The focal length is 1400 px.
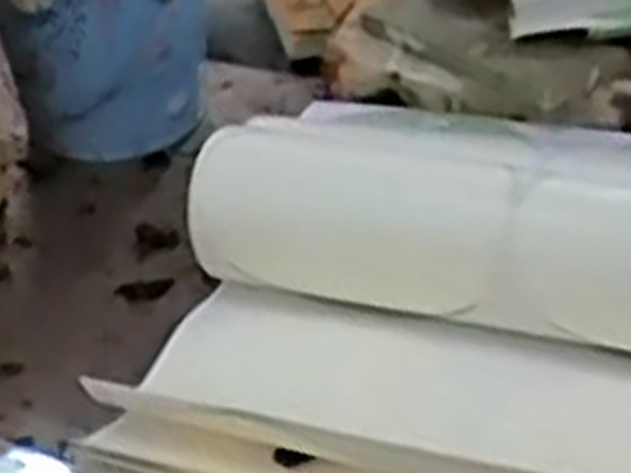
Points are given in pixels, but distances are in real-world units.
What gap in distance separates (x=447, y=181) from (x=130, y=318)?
19.7cm

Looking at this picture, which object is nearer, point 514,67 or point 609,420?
point 609,420

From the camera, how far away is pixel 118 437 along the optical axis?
626 mm

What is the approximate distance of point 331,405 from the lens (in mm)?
733

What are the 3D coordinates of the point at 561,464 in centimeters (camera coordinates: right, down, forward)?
(12.2, 11.3, 70.8)

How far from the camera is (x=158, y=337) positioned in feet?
2.438

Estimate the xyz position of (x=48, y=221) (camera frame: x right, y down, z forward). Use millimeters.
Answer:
(-162, -9, 843)

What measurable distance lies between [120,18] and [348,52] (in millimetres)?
144

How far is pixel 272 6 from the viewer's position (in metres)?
1.049

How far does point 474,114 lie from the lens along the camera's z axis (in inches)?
33.18

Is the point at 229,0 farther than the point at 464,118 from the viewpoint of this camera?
Yes

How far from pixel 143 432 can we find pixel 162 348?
11.9 cm

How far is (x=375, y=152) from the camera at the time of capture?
706 mm

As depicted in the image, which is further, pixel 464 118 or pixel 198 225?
pixel 464 118

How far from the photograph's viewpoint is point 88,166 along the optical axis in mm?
886

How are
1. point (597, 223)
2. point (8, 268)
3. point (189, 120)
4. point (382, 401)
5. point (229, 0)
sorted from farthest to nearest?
point (229, 0) > point (189, 120) > point (8, 268) > point (382, 401) > point (597, 223)

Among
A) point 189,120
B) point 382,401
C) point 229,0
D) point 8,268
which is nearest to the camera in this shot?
point 382,401

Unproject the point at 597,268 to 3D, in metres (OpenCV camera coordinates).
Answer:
(0.129, 0.015, 0.655)

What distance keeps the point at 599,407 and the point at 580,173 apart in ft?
0.370

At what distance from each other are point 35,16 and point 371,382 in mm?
297

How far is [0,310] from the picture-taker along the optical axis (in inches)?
30.27

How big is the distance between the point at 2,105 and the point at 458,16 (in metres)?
0.314

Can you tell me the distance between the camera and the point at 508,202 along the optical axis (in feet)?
2.184
